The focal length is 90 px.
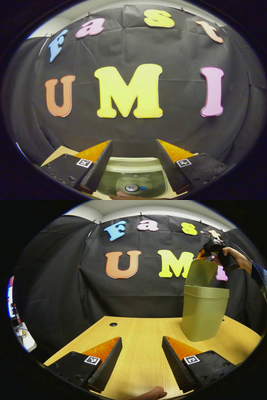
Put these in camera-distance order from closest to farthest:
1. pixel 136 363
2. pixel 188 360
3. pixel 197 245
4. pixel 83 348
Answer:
1. pixel 188 360
2. pixel 136 363
3. pixel 83 348
4. pixel 197 245

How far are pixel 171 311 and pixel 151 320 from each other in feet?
0.62

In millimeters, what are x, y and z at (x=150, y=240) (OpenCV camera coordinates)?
(127, -593, 600)

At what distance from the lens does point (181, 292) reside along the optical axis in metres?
0.61

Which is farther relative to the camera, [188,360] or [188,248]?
[188,248]

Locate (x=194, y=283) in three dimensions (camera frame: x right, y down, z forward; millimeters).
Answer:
(314, -99, 379)

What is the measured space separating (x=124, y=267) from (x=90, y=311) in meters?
0.49

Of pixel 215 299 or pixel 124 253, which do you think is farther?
pixel 124 253

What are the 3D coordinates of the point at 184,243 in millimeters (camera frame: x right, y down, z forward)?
(454, -613, 568)

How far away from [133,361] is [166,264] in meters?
0.72

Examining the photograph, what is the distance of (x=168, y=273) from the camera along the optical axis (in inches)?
24.21

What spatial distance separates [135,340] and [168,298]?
0.42 meters

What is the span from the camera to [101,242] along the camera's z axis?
630 millimetres

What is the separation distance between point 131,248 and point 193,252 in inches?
22.10

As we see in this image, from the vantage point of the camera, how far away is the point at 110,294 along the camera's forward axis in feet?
2.14

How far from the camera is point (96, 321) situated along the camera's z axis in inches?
27.72

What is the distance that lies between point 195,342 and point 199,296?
231 mm

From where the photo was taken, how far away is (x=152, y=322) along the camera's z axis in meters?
0.54

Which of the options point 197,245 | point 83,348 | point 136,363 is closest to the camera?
point 136,363

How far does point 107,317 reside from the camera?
2.110 ft

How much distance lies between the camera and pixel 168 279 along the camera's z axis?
2.024 ft

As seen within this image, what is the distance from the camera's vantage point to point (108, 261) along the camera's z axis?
637 mm

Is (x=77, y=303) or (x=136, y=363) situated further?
(x=77, y=303)
